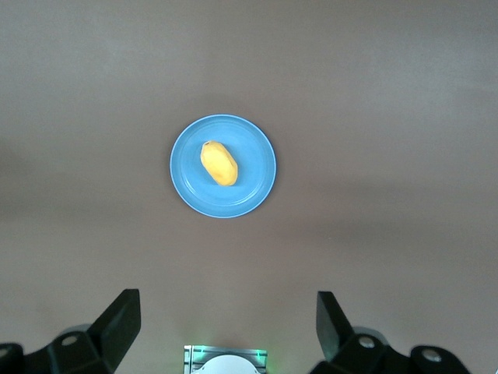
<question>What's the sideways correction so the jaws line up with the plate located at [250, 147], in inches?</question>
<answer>0.5 inches to the right</answer>
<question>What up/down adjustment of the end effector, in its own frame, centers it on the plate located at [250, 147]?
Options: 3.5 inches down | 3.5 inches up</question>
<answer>3.5 inches up</answer>
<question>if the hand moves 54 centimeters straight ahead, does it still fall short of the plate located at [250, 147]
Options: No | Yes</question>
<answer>No</answer>
